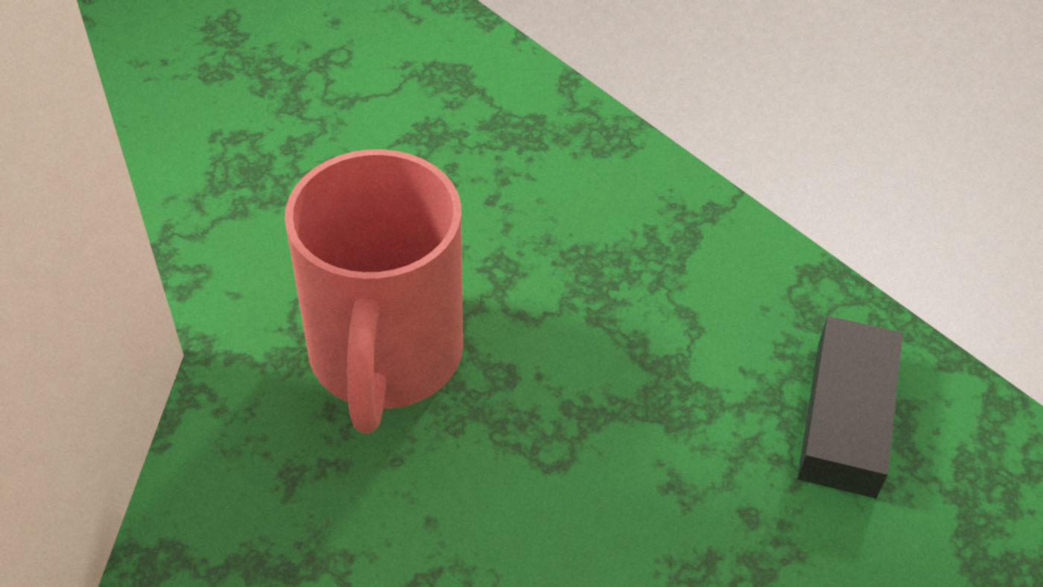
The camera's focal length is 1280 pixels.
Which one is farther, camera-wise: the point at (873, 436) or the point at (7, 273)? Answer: the point at (873, 436)
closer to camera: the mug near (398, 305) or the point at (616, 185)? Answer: the mug near (398, 305)
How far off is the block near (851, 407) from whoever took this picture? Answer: around 53.3 cm
